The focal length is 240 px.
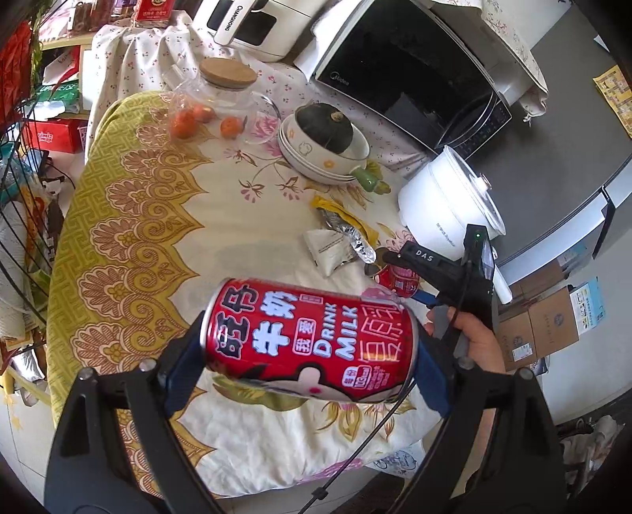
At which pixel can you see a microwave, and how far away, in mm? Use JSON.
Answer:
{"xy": [411, 75], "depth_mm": 344}

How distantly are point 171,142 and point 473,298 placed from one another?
0.43 meters

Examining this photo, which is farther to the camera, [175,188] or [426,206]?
[426,206]

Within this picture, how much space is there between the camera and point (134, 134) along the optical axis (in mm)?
264

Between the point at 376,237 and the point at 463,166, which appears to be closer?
the point at 376,237

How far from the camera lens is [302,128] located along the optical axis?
34.5cm

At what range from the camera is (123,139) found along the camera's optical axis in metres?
0.25

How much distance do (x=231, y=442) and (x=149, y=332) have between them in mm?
131

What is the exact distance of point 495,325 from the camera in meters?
0.20

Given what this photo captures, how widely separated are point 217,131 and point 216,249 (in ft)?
0.71

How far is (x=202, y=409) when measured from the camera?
173 millimetres

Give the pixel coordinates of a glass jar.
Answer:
[225, 99]

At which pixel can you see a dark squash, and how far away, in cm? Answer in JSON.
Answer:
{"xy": [324, 127], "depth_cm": 34.0}

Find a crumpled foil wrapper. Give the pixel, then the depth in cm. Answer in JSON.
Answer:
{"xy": [356, 237], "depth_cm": 33.6}

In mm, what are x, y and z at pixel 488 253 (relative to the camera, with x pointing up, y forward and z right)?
(-5, 233, 221)

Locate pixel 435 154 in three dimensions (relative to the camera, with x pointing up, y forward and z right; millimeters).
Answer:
(256, 556, 351)

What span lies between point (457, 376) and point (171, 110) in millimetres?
438

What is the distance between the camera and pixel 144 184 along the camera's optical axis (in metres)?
0.25

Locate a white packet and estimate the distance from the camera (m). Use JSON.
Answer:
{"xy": [330, 249], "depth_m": 0.326}

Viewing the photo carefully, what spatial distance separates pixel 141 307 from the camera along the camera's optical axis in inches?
7.45

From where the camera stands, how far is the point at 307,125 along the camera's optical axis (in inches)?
13.45

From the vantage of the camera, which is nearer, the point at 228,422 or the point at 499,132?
the point at 228,422

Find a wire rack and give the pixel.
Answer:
(24, 198)
